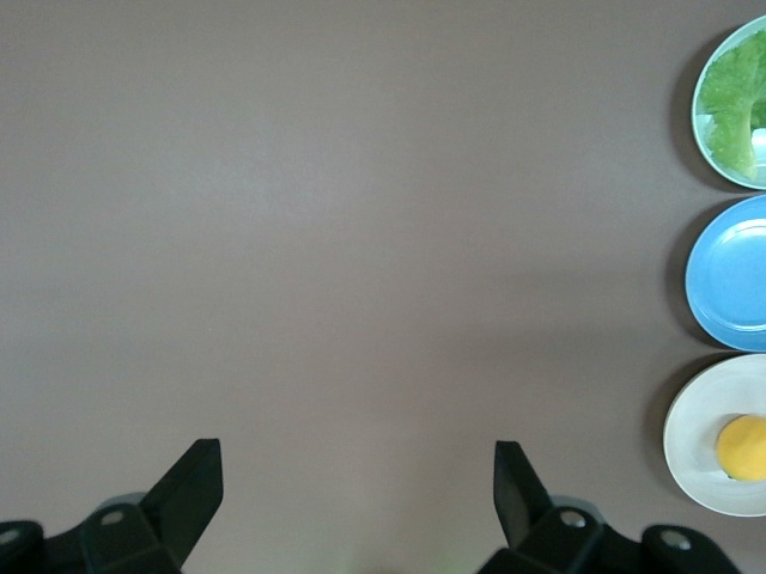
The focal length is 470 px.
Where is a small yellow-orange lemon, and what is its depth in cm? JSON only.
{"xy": [742, 447], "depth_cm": 58.3}
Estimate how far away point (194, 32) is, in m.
0.586
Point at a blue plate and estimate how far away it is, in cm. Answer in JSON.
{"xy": [730, 275], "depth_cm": 58.4}
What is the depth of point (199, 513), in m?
0.135
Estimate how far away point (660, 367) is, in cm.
61.8
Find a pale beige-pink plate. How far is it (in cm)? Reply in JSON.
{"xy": [689, 443], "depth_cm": 62.1}
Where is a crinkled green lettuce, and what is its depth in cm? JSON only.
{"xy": [730, 102], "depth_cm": 54.8}
